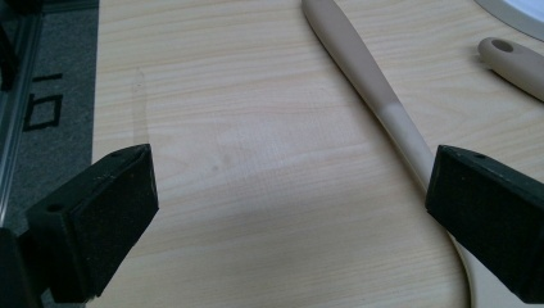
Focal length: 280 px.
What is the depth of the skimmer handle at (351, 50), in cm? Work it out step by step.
Actual size ≈ 2.1 cm
Endpoints: (335, 61), (363, 43)
Size in the image = √((363 - 335)² + (61 - 43)²) = 33 px
Distance = focal length × actual size / size in the image = 280 × 2.1 / 33 = 17.8 cm
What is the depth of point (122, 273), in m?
0.151
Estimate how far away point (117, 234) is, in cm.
7.1
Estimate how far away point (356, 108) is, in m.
0.187
